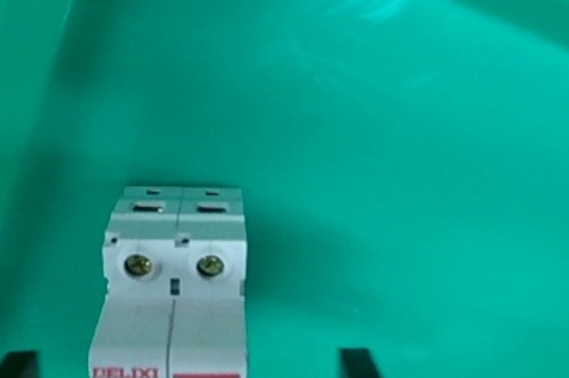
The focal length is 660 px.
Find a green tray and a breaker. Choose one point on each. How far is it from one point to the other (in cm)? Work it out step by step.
Green tray: at (449, 199), depth: about 20.1 cm
Breaker: at (174, 370), depth: about 14.4 cm
Difference in the image plane: about 8.5 cm
Depth difference = 20.1 - 14.4 = 5.7 cm
Total distance = sqrt(difference in the image plane^2 + depth difference^2) = sqrt(8.5^2 + 5.7^2) = 10.2 cm
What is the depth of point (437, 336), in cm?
21.4
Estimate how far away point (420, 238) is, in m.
0.20
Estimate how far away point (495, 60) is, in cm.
18.9
